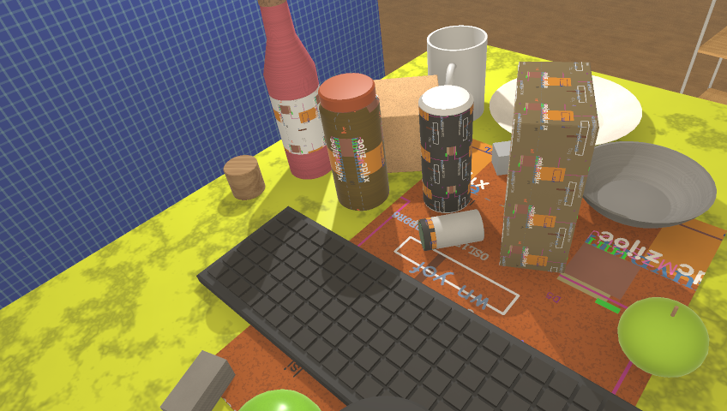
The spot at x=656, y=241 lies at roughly 47.2 centimeters from the camera.
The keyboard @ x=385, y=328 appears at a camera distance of 42.0 centimeters.
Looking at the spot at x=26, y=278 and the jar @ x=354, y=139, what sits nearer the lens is the jar @ x=354, y=139.
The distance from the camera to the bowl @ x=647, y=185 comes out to 52.6 centimeters.
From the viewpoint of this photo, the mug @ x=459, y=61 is 60.7 centimeters away.
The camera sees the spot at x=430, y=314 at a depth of 42.7 centimeters.
